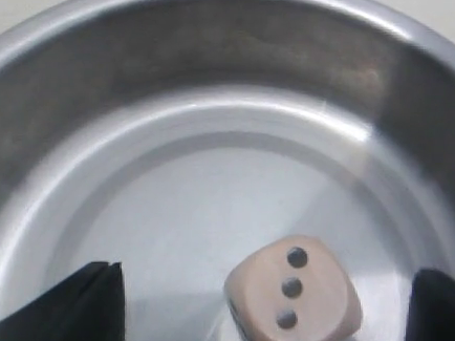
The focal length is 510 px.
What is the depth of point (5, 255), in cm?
15.7
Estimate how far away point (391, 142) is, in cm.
17.8
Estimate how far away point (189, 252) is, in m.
0.166
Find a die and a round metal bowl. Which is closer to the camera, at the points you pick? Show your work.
Die: pixel (290, 292), depth ≈ 13.3 cm
Round metal bowl: pixel (169, 124), depth ≈ 18.5 cm
Depths: 13.3 < 18.5
Closer: die
